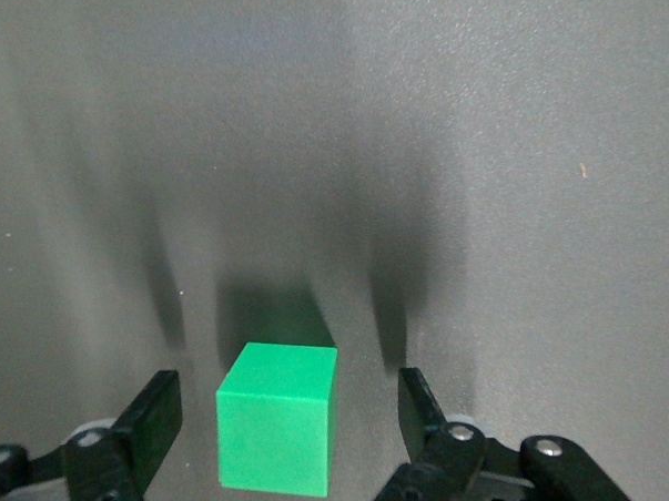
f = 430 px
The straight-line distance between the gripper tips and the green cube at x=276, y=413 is 3 centimeters.
